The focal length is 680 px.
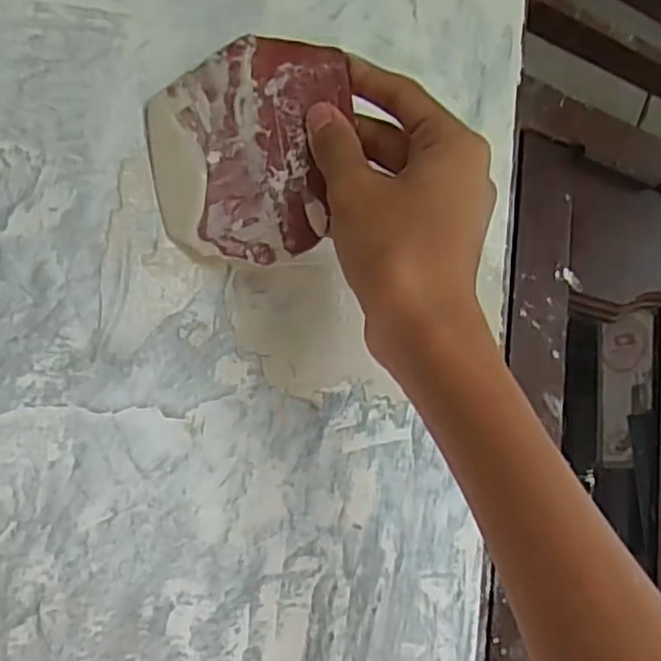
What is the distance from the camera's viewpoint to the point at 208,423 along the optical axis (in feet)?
1.036

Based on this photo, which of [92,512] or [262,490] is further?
[262,490]

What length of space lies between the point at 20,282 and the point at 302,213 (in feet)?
0.406

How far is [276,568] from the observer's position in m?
0.323

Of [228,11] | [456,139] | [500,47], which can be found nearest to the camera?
[456,139]

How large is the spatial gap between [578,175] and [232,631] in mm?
383

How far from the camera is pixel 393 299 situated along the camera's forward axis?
0.244 metres

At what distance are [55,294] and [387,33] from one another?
0.236m

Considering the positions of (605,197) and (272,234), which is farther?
(605,197)

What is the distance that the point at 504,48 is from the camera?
42.7cm

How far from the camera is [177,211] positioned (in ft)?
1.028

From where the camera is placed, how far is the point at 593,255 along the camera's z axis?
19.43 inches

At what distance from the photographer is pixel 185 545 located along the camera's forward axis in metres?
0.305

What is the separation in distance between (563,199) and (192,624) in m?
0.369

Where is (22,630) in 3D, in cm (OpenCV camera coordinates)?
(-12.3, 11.9, 27.1)

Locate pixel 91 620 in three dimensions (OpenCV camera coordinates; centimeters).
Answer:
(-9.9, 12.1, 28.3)

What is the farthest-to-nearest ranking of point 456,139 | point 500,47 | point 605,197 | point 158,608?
point 605,197, point 500,47, point 158,608, point 456,139

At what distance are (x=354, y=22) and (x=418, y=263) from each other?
200mm

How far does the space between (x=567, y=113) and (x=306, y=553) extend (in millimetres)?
361

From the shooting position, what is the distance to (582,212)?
0.493m

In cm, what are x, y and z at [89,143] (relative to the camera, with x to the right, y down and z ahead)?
(-10.7, -8.3, 30.3)

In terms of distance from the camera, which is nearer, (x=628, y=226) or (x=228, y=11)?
(x=228, y=11)

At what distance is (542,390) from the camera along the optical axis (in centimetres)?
45.6
